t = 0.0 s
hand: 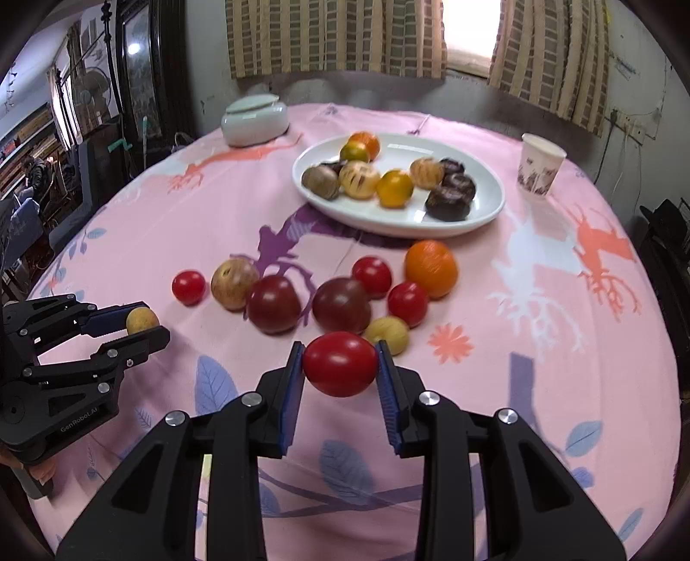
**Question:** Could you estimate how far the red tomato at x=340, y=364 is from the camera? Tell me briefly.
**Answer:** Depth: 10.0 cm.

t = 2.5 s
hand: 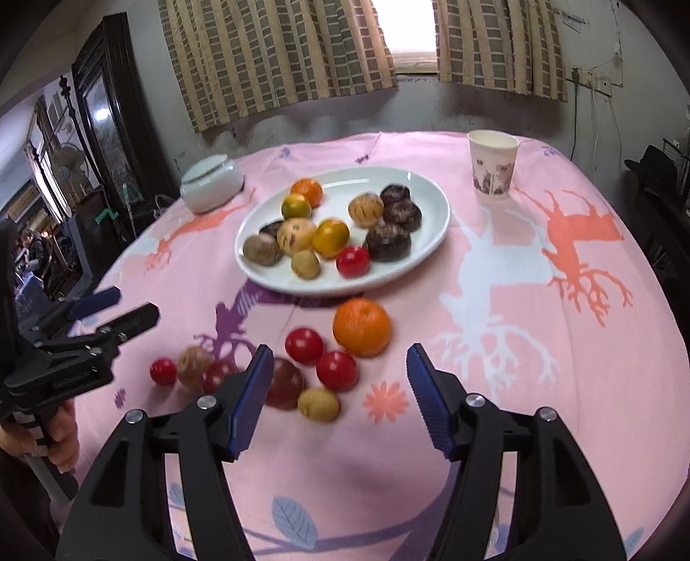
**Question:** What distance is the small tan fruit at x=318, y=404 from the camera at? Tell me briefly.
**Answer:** Depth: 16.1 cm.

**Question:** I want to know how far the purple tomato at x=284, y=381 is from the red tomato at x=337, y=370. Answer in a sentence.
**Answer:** I get 3.7 cm.

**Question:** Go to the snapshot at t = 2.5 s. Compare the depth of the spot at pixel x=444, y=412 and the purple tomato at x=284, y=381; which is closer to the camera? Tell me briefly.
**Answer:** Closer: the spot at pixel x=444, y=412

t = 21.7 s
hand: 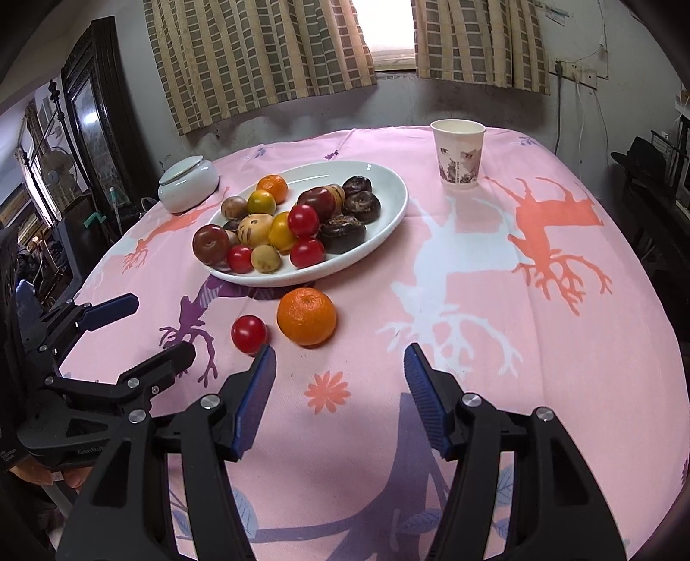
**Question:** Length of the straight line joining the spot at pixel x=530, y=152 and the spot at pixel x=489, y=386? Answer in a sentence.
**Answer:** The distance is about 43.4 cm.

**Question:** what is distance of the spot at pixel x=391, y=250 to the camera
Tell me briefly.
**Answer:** About 25.5 cm.

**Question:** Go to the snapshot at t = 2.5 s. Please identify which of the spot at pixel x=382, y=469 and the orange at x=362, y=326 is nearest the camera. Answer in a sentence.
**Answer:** That's the spot at pixel x=382, y=469.

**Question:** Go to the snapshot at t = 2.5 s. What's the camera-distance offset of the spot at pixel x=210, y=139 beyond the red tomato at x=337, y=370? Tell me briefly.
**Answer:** 89.6 cm farther.

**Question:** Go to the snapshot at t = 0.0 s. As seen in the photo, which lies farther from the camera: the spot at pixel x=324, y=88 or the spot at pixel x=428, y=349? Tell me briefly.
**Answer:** The spot at pixel x=324, y=88.

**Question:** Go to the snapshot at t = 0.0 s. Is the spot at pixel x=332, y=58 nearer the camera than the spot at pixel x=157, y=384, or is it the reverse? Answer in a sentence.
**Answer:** The spot at pixel x=157, y=384 is closer to the camera.

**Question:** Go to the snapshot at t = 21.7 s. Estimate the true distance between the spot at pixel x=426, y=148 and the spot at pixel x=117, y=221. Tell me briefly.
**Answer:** Somewhere around 169.9 cm.

